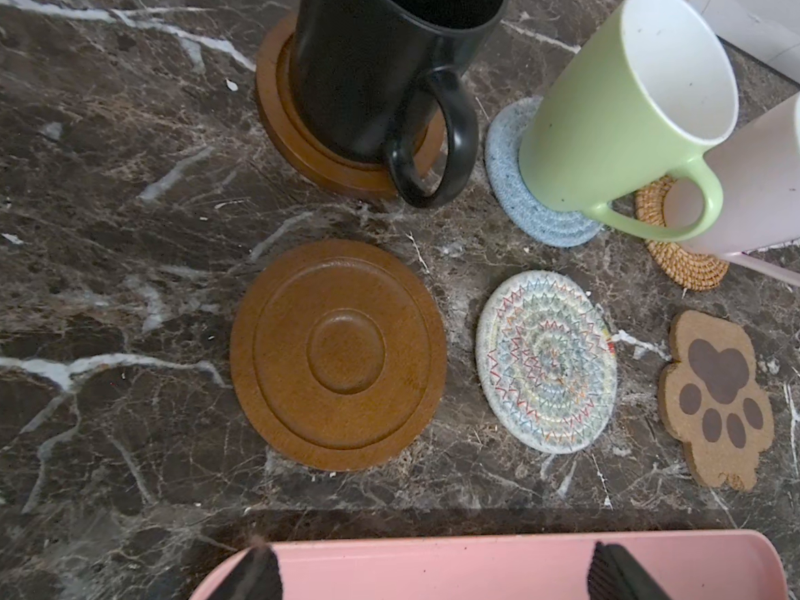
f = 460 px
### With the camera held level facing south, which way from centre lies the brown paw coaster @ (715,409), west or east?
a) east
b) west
b

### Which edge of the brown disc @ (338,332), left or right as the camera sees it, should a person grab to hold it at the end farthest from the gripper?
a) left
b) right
a

